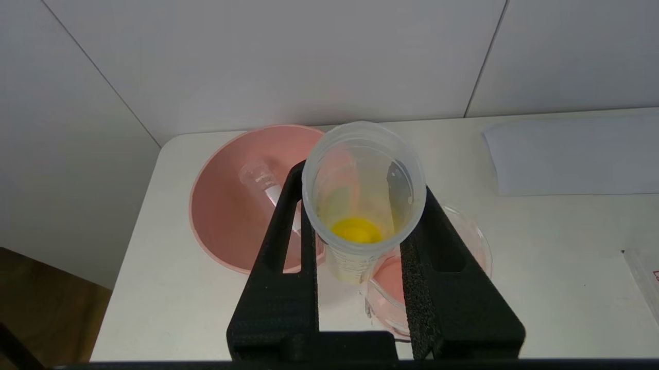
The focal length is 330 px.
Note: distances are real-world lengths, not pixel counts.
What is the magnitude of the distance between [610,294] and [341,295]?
238 mm

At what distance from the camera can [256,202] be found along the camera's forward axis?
35.0 centimetres

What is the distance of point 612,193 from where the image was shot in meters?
0.338

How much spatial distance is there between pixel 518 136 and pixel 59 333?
54.60 inches

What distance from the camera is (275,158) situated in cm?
35.1

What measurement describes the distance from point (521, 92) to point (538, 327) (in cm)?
25.3

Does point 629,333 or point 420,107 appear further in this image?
point 420,107

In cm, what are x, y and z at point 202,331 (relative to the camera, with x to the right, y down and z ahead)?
(-11.4, 13.8, 30.6)

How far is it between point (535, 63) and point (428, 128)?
0.128 m

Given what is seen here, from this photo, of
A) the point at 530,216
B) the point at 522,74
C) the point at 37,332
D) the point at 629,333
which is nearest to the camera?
the point at 629,333

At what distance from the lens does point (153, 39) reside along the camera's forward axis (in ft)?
1.037

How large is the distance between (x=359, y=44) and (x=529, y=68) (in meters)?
0.186

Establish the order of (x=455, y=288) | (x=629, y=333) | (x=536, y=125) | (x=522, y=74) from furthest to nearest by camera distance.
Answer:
(x=536, y=125) → (x=522, y=74) → (x=629, y=333) → (x=455, y=288)

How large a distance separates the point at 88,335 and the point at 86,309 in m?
0.090

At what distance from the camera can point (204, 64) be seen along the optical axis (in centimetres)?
34.2

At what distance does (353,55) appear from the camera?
338mm

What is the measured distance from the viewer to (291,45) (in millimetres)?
327

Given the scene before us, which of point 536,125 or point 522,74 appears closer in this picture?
point 522,74

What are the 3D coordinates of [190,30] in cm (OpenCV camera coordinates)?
(-12.8, -14.3, 31.0)

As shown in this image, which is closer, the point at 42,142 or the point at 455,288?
the point at 455,288

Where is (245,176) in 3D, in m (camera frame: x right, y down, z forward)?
(-0.079, -0.006, 0.326)

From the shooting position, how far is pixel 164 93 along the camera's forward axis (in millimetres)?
371

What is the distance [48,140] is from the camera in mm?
417
